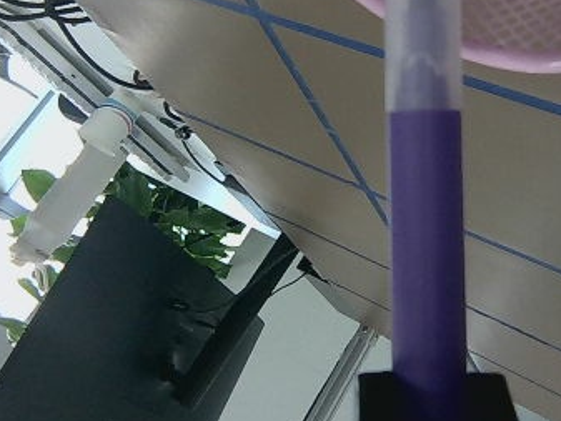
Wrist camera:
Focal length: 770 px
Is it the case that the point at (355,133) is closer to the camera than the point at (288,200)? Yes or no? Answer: Yes
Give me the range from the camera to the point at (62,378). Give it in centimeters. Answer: About 109 cm
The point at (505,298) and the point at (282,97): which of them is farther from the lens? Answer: The point at (505,298)
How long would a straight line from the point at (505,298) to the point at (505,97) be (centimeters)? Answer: About 38 cm
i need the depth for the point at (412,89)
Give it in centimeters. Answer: About 15 cm
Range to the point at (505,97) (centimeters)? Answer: About 39 cm
